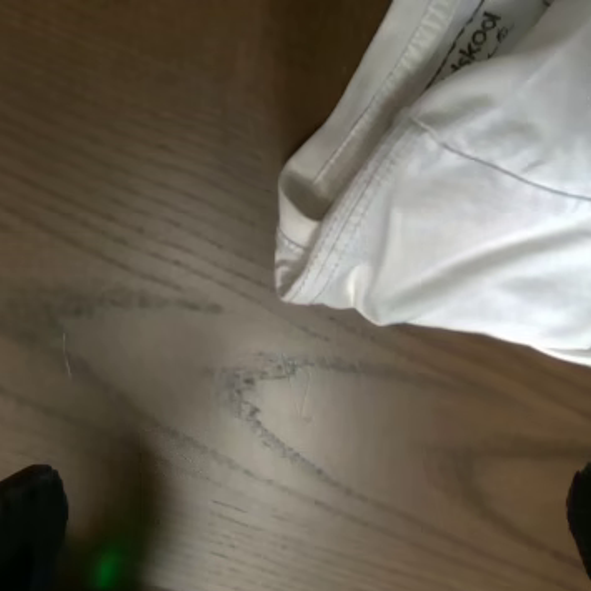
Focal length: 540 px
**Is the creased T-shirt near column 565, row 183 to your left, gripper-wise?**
no

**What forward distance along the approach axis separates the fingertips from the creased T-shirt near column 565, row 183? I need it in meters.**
About 0.118 m along the axis.

